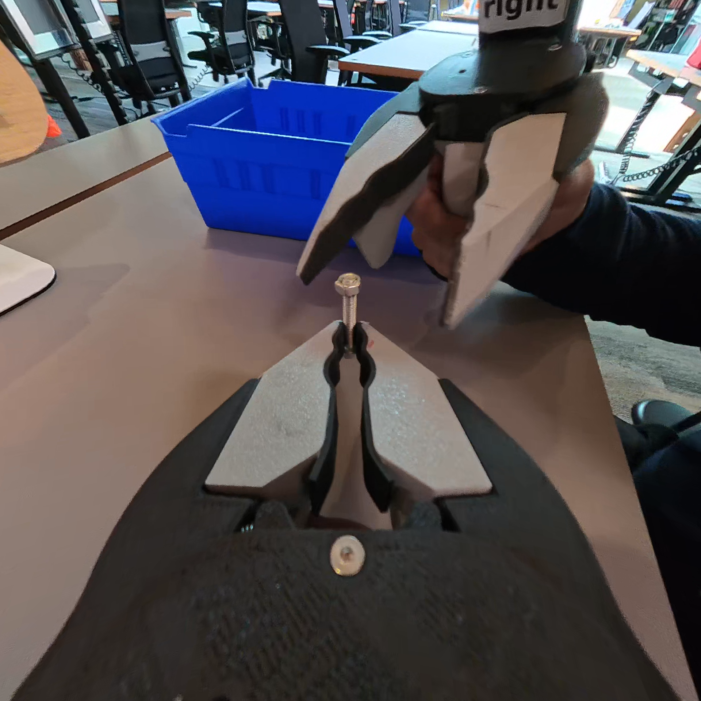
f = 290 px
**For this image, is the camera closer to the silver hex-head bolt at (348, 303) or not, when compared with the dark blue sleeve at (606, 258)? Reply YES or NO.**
YES

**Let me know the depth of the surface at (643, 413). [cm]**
around 105.0 cm

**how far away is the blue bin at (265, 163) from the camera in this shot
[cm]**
around 26.7 cm

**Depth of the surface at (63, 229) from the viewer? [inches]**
around 12.7 in

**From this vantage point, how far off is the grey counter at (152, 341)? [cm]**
around 23.1 cm

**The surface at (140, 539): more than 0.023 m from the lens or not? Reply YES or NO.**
YES

